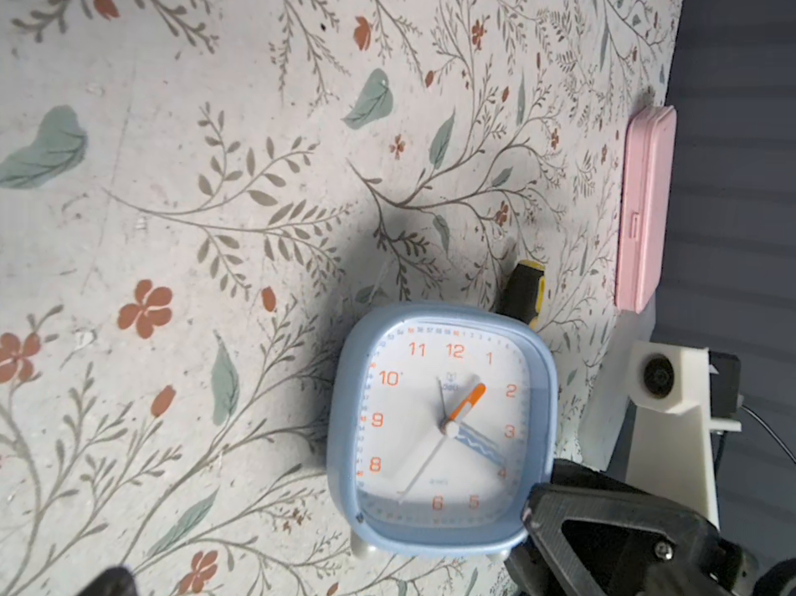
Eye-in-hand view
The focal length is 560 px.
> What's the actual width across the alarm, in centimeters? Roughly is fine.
9 centimetres
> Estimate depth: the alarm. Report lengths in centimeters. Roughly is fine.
22 centimetres
